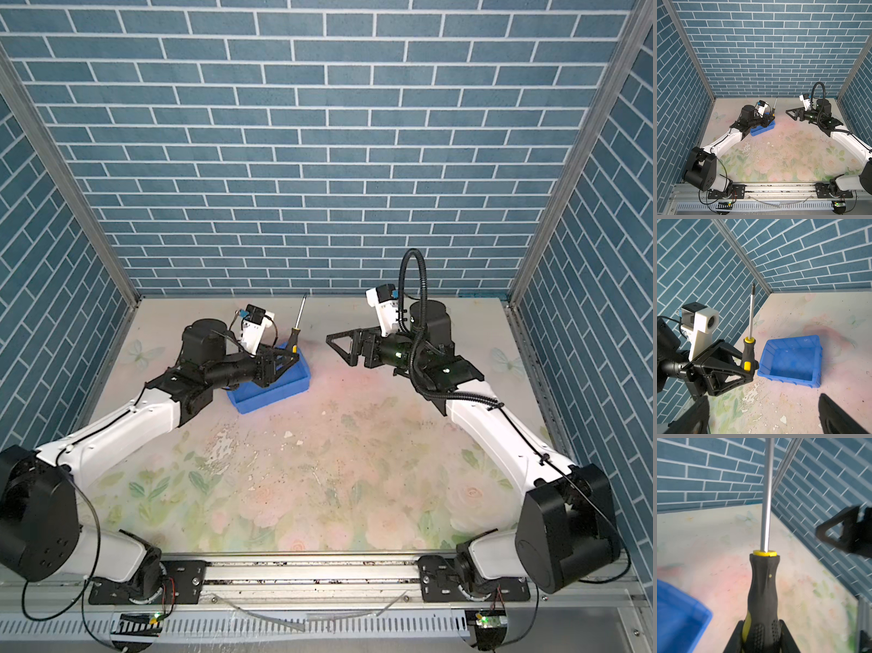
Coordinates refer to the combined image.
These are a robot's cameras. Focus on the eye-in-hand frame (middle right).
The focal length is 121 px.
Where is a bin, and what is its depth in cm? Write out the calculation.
Position in the image: (791, 340)
Edge pixels: (761, 357), (821, 362)
Span in pixels = √((821 - 761)² + (362 - 357)²) = 60 px
Real span ≈ 20.2 cm
Depth = focal length × real span / span in pixels = 121 × 20.2 / 60 = 40.7 cm
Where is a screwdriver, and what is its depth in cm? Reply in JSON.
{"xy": [749, 352], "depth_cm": 20.3}
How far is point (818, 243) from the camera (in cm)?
40.9
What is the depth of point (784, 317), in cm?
59.6
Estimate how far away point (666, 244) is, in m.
0.523
